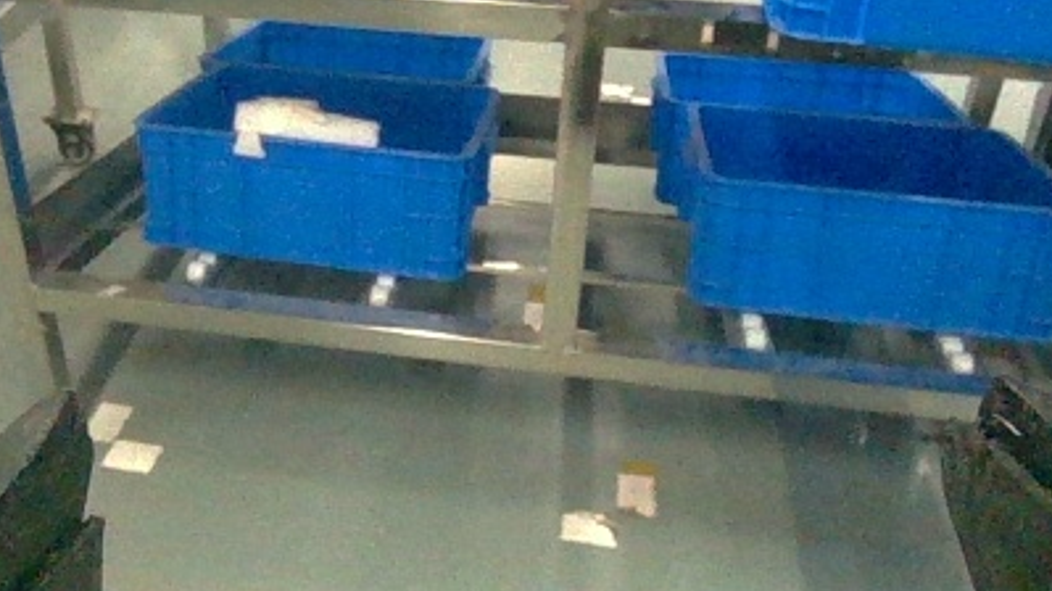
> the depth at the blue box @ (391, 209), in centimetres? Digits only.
128
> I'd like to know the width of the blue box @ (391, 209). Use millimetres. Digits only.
416
